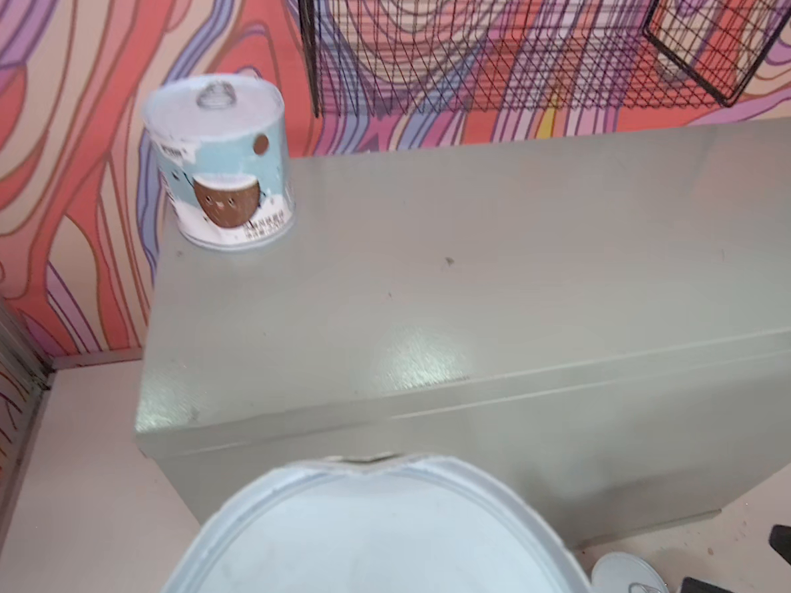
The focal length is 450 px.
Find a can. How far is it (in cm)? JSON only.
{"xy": [212, 118], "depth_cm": 23.2}
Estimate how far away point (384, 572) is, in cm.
7.4
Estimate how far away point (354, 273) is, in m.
0.257
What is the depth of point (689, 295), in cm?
25.3
